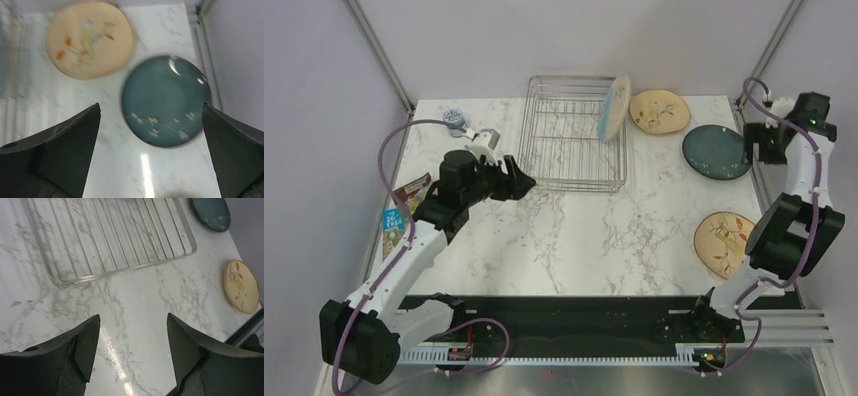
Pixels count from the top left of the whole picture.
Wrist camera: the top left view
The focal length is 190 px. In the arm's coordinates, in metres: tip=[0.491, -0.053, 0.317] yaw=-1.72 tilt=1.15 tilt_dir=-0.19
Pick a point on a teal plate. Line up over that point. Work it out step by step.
Teal plate: at (166, 101)
Where the gripper would land: (139, 128)
Offset right in the picture ≈ 0.063 m
Offset up in the picture ≈ 0.062 m
Picture right, in the arm's axes = (cos(yaw), sin(yaw)) = (cos(-1.72), sin(-1.72)) = (-0.149, -0.989)
Picture up, in the arm's axes = (-sin(yaw), cos(yaw)) = (0.989, -0.149)
Move = offset right × picture right + offset up × picture up = 0.063 × (-0.149, -0.989) + 0.062 × (0.989, -0.149) = (0.052, -0.072) m
Goal = tip + move = (0.491, -0.053) + (0.052, -0.072) = (0.543, -0.125) m
Distance to move = √(0.052² + (-0.072)²) = 0.089 m
Already lined up (within 0.02 m)? 0.089 ≥ 0.02, so no
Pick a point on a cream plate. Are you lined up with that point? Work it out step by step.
Cream plate: at (89, 39)
Where the gripper would land: (139, 128)
Offset right in the picture ≈ -0.126 m
Offset up in the picture ≈ 0.214 m
Picture right, in the arm's axes = (cos(yaw), sin(yaw)) = (cos(-1.72), sin(-1.72)) = (-0.149, -0.989)
Picture up, in the arm's axes = (-sin(yaw), cos(yaw)) = (0.989, -0.149)
Move = offset right × picture right + offset up × picture up = -0.126 × (-0.149, -0.989) + 0.214 × (0.989, -0.149) = (0.230, 0.093) m
Goal = tip + move = (0.491, -0.053) + (0.230, 0.093) = (0.721, 0.040) m
Distance to move = √(0.230² + 0.093²) = 0.248 m
Lined up (within 0.02 m)? 0.248 ≥ 0.02, so no
